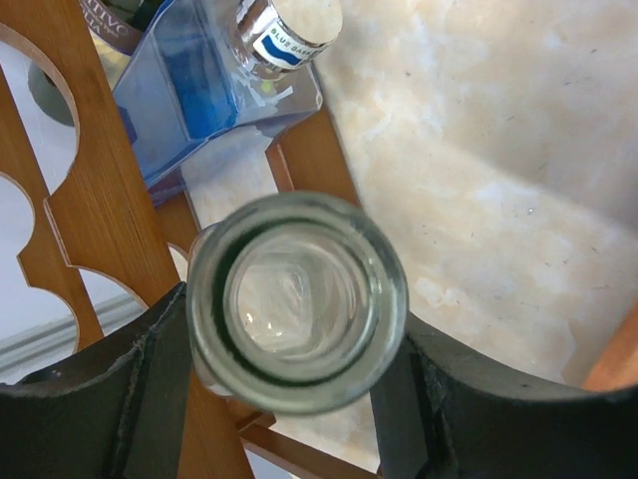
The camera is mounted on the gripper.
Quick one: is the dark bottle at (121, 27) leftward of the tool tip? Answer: Yep
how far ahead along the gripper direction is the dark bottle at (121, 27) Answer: About 183 mm
